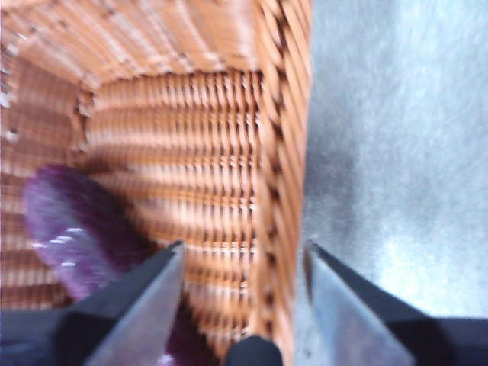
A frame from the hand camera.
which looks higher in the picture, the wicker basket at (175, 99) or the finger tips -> the wicker basket at (175, 99)
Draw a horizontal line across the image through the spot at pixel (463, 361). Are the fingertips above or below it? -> above
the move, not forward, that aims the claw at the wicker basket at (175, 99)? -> 43 mm left, 45 mm up
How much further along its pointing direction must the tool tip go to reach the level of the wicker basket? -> 97 mm
